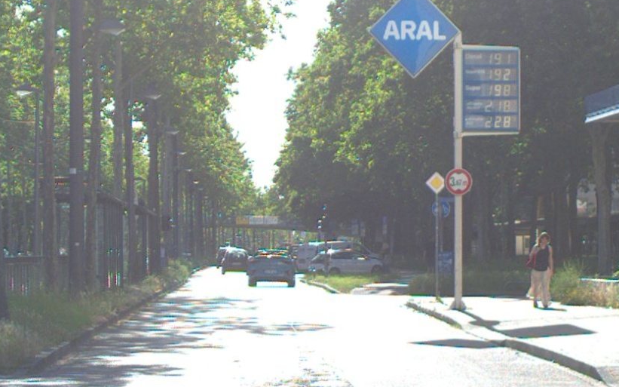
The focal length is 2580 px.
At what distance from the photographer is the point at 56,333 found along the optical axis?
3423 cm

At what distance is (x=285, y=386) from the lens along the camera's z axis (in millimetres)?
26692

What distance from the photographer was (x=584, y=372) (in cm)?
3064

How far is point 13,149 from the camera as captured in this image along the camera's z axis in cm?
3586

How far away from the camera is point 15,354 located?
3087cm

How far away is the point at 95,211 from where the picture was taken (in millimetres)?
54363
